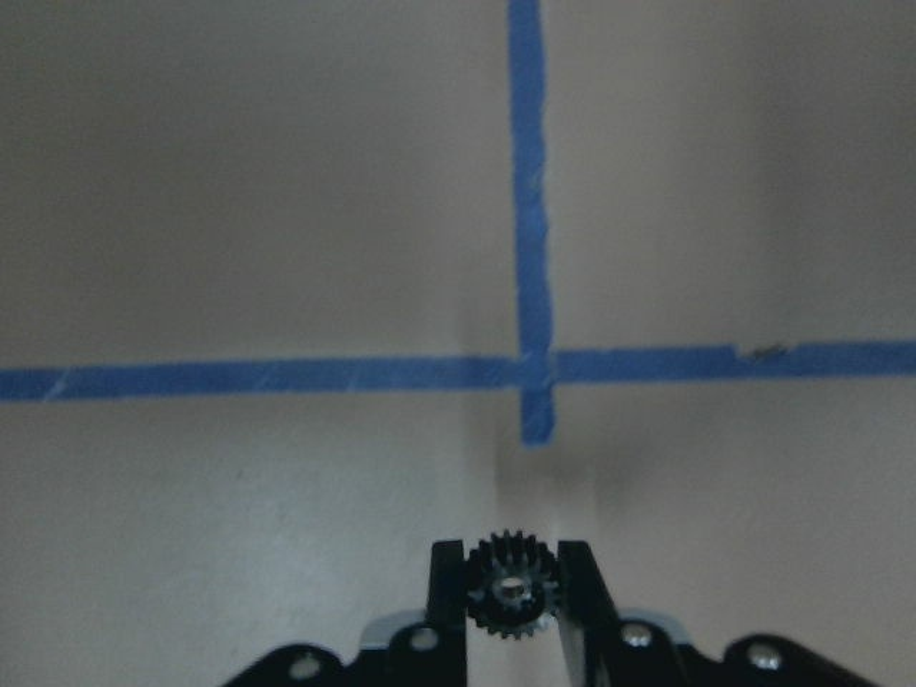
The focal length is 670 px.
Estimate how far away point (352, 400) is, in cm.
19.0
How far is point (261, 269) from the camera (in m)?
0.188
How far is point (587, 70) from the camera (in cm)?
17.9
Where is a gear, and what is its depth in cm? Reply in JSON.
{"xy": [513, 571], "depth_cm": 14.8}
